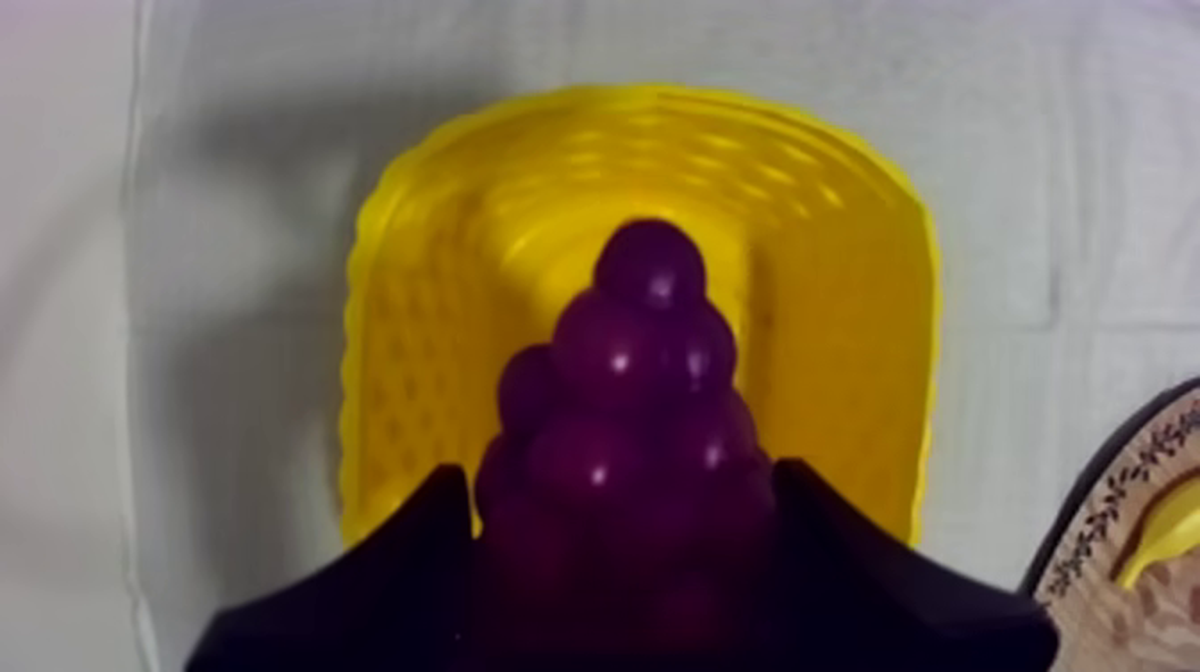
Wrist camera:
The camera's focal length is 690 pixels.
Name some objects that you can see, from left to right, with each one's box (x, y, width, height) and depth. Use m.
- white tablecloth: [0, 0, 1200, 670], 0.334 m
- yellow plastic basket: [341, 86, 598, 457], 0.267 m
- brown patterned plate: [1025, 379, 175, 293], 0.307 m

